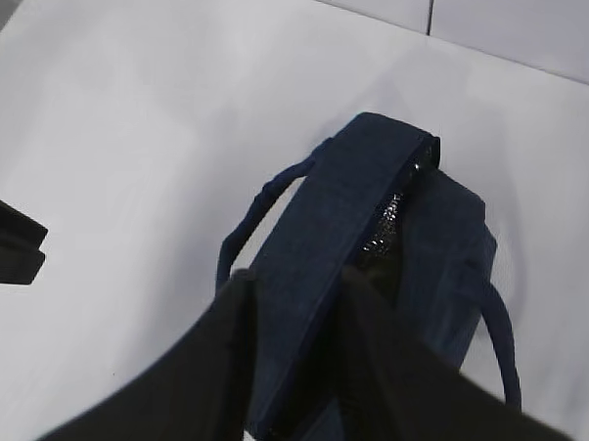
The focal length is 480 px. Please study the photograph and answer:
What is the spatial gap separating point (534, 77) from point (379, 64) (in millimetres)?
151

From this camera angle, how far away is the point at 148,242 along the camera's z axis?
507 mm

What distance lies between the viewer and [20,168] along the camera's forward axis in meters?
0.562

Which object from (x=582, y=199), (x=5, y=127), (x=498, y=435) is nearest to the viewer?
(x=498, y=435)

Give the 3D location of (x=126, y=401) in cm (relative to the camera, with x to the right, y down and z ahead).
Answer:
(-2.4, 2.5, 7.0)

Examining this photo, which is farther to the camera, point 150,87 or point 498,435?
point 150,87

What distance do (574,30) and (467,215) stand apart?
237 millimetres

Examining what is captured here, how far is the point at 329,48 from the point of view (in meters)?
0.518

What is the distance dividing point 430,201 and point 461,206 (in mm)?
19

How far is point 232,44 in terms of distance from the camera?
21.46 inches

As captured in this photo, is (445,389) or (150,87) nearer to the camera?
(445,389)

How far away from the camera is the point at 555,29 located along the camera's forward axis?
41.0 cm

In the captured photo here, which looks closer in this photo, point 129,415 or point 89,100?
point 129,415

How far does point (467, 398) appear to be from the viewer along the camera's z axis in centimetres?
6.9

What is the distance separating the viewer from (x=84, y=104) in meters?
0.566

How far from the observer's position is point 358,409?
93 millimetres

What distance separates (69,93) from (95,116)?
5.1 cm

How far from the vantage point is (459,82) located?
0.477 meters

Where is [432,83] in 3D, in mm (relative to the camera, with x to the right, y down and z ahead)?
(140, -139, 483)

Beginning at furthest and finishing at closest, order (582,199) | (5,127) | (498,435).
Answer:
(5,127), (582,199), (498,435)

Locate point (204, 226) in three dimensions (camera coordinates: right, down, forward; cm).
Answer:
(-9.3, 0.6, 49.9)

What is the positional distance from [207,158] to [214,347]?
0.448 m

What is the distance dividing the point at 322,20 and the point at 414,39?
105 mm
